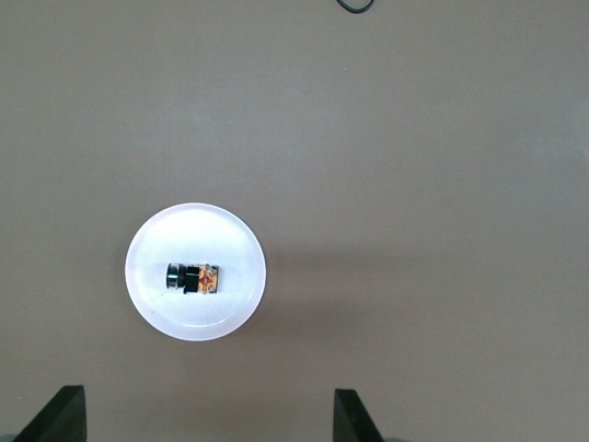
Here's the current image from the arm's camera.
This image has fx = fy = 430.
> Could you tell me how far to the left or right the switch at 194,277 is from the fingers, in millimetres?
left: 46 millimetres
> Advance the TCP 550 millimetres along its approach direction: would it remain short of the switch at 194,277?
nope
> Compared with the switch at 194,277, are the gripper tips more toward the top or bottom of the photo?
bottom
